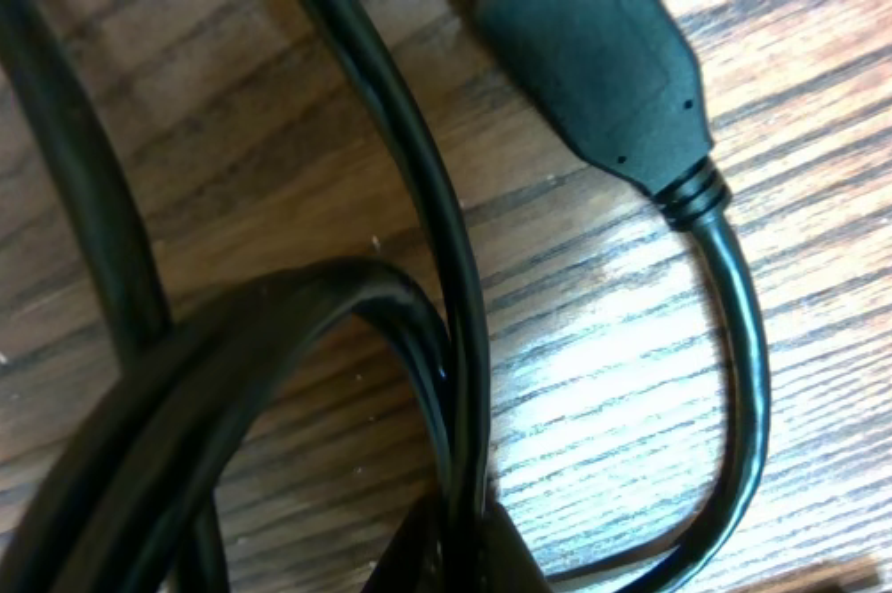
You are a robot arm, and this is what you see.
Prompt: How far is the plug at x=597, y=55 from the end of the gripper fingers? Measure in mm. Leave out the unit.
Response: 72

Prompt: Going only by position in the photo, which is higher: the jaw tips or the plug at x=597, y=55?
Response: the plug at x=597, y=55

